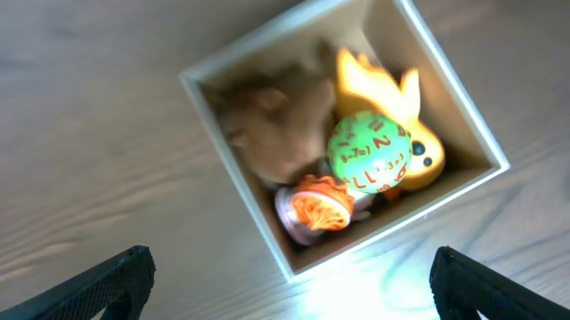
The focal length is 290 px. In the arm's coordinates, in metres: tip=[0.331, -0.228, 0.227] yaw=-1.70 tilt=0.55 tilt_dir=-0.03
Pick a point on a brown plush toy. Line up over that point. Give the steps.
Brown plush toy: pixel (277, 125)
Where the gripper would land: (296, 216)
Error right in the image ≈ -0.017 m
Error up in the image ≈ 0.077 m
Image right, in the arm's axes = (cos(yaw), sin(yaw)) = (cos(-1.70), sin(-1.70)) = (-0.129, -0.992)
Image up, in the arm's axes = (-sin(yaw), cos(yaw)) = (0.992, -0.129)
Move = error right × image right + error up × image up = -0.017 × (-0.129, -0.992) + 0.077 × (0.992, -0.129) = (0.079, 0.007) m
Goal = tip + move = (0.331, -0.228) + (0.079, 0.007) = (0.410, -0.221) m
Distance to move = √(0.079² + 0.007²) = 0.079 m
Lined up already (within 0.02 m)? 0.079 ≥ 0.02, so no
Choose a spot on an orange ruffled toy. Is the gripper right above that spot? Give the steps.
Orange ruffled toy: pixel (320, 206)
Where the gripper would land: (296, 216)
Error right in the image ≈ 0.018 m
Error up in the image ≈ 0.009 m
Image right, in the arm's axes = (cos(yaw), sin(yaw)) = (cos(-1.70), sin(-1.70)) = (-0.129, -0.992)
Image up, in the arm's axes = (-sin(yaw), cos(yaw)) = (0.992, -0.129)
Move = error right × image right + error up × image up = 0.018 × (-0.129, -0.992) + 0.009 × (0.992, -0.129) = (0.007, -0.019) m
Goal = tip + move = (0.331, -0.228) + (0.007, -0.019) = (0.338, -0.247) m
Distance to move = √(0.007² + (-0.019)²) = 0.02025 m
Lined up (within 0.02 m)? 0.02025 ≥ 0.02, so no
